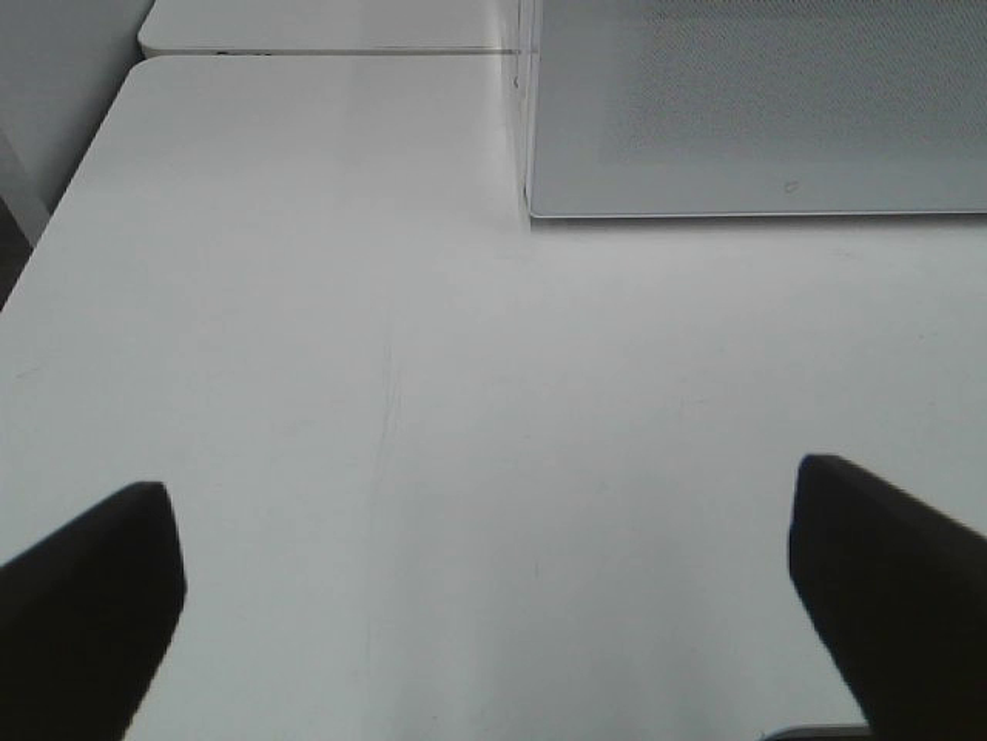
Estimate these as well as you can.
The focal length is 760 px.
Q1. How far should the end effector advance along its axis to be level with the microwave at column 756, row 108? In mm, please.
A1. 396mm forward.

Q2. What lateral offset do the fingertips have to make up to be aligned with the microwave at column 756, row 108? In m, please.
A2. Roughly 0.172m to the right.

